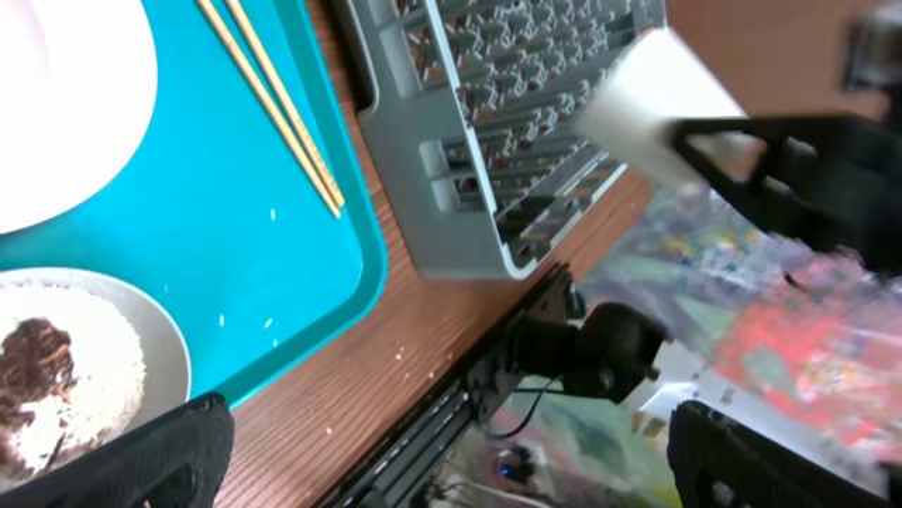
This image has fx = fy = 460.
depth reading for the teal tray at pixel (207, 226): 29.0 centimeters
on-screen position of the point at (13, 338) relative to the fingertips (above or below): above
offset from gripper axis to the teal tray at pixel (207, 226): 15.6 centimeters left and 3.9 centimeters down
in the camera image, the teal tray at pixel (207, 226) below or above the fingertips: above
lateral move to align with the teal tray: 15.6 centimeters left
